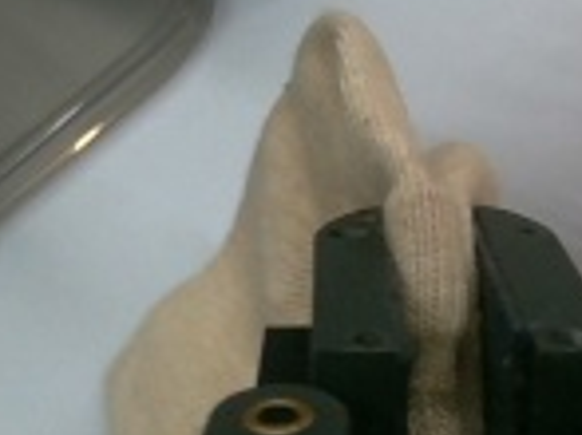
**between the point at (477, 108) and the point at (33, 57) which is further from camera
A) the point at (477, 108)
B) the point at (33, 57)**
B) the point at (33, 57)

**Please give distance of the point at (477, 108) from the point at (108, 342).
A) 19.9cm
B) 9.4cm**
B) 9.4cm

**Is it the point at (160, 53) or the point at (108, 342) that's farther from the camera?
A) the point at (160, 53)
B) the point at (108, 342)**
A) the point at (160, 53)

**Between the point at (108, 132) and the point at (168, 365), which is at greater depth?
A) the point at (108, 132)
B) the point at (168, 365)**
A) the point at (108, 132)

